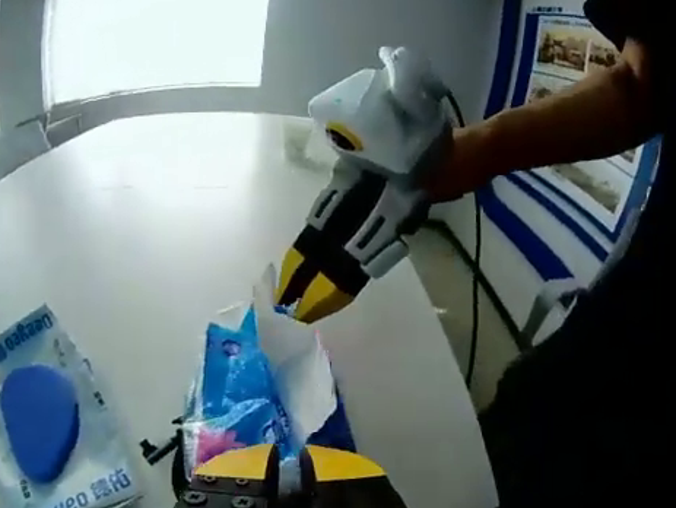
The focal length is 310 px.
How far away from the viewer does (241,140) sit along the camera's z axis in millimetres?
868

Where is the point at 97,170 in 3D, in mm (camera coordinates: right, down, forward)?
(-607, -249, 608)

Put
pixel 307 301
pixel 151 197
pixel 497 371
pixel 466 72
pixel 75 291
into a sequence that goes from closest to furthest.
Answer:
pixel 307 301, pixel 75 291, pixel 151 197, pixel 497 371, pixel 466 72

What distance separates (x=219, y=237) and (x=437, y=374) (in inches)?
12.39

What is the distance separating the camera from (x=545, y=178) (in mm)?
1516

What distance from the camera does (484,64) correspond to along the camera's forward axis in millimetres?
1811

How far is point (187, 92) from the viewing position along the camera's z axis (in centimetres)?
178.4

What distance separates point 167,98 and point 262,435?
2351 millimetres

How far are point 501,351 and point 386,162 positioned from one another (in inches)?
65.54

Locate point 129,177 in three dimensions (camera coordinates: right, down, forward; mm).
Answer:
(-449, -188, 560)

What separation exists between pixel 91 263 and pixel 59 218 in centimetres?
22.1

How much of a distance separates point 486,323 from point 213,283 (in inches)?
68.40

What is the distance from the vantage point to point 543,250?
4.934ft

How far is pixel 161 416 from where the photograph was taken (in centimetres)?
18.0

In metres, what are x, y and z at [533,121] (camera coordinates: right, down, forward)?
(0.167, -0.118, 0.209)

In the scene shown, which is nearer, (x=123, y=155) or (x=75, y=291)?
(x=75, y=291)

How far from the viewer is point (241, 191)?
532mm

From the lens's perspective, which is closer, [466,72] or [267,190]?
[267,190]

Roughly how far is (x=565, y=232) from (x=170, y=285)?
177.8 cm

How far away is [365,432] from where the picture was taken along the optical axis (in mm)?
206

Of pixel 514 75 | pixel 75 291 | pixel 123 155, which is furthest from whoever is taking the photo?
pixel 514 75

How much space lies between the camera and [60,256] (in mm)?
309

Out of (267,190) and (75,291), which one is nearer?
(75,291)
